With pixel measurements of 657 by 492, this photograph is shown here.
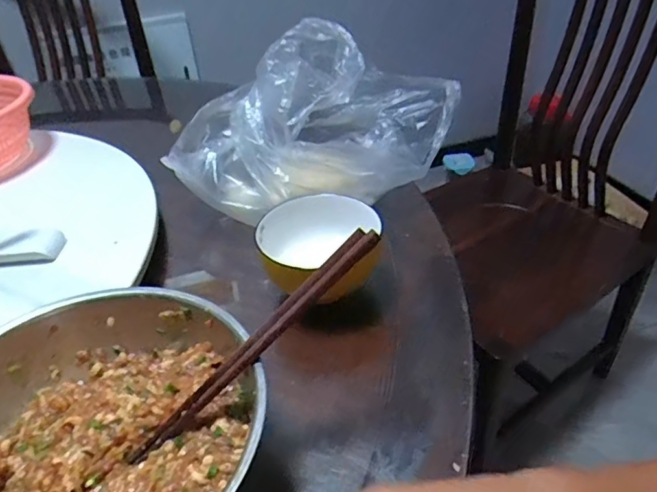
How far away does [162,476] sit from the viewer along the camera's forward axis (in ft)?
1.07

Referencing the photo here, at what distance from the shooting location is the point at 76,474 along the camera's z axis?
0.33m

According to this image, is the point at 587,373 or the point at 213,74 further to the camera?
the point at 213,74

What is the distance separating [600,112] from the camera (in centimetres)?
175.5

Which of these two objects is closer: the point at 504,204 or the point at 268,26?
the point at 504,204

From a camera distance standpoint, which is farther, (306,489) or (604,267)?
(604,267)

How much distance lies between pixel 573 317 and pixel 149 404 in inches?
45.42

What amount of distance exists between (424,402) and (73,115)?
139.4cm

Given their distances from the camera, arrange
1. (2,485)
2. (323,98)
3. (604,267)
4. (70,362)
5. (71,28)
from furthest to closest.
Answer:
(71,28)
(604,267)
(323,98)
(70,362)
(2,485)

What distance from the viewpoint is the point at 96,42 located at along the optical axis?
132.8 centimetres

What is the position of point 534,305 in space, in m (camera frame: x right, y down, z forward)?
(0.516, 0.150, 1.302)

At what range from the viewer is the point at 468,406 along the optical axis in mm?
397

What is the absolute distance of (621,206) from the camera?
186.7 centimetres

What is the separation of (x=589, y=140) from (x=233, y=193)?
1716 mm

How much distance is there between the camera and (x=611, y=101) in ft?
5.58

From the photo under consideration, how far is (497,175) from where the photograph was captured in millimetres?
1188

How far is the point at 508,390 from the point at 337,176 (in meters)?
0.88

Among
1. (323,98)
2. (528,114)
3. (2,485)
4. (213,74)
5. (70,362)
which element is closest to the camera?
(2,485)

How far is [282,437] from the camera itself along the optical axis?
1.266 feet

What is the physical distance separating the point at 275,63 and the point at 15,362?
1.151ft

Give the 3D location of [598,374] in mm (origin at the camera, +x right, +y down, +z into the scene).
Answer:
(671, 320, 1292)

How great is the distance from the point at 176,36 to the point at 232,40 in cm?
19.1

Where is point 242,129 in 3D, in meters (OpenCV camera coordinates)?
(-0.091, -0.123, 0.545)
